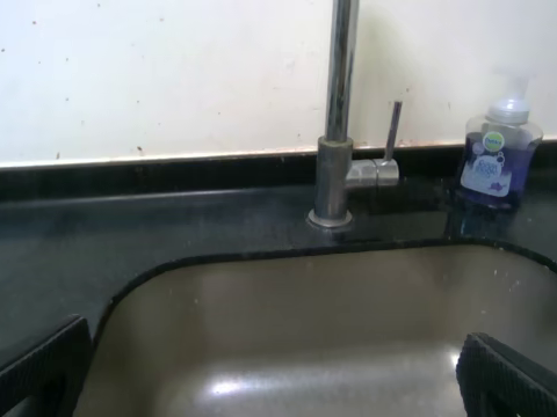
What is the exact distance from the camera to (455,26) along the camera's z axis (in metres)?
0.467

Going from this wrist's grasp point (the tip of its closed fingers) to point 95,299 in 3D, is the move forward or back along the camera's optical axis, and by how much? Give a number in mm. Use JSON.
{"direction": "forward", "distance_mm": 236}

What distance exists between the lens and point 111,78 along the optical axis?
43.6 centimetres

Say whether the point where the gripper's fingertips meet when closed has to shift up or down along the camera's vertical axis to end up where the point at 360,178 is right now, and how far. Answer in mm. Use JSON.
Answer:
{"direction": "up", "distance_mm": 68}

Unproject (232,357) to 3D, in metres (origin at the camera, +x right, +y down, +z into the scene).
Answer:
(-0.053, 0.173, 0.437)

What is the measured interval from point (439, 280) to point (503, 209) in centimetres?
13.4

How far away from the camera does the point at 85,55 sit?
16.54 inches

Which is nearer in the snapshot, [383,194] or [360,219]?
[360,219]

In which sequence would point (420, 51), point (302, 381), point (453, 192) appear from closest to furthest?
point (302, 381) < point (420, 51) < point (453, 192)

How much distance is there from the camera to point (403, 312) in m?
0.449

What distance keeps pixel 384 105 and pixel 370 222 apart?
166 mm

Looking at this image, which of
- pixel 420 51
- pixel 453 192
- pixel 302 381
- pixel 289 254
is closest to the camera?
pixel 289 254

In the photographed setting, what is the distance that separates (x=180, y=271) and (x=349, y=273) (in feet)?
0.597

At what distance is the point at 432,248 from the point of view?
16.55 inches

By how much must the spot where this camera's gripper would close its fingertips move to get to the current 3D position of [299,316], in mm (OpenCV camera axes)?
(25, 89, 337)

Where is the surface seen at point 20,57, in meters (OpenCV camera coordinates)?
(-0.283, -0.166, 0.413)

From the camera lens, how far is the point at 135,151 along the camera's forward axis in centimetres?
48.1

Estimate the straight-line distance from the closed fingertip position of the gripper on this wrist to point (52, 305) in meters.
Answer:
0.306

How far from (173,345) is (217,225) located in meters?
0.140

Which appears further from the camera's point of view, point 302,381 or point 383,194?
point 383,194

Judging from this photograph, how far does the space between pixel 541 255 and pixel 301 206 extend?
0.867 feet

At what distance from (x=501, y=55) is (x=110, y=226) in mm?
534

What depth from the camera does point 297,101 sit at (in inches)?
18.88

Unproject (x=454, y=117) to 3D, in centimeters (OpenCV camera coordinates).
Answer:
(24.2, -12.6, 52.5)

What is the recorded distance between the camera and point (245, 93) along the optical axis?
0.465 meters

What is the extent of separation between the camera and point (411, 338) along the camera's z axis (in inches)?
18.34

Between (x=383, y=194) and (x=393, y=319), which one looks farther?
(x=383, y=194)
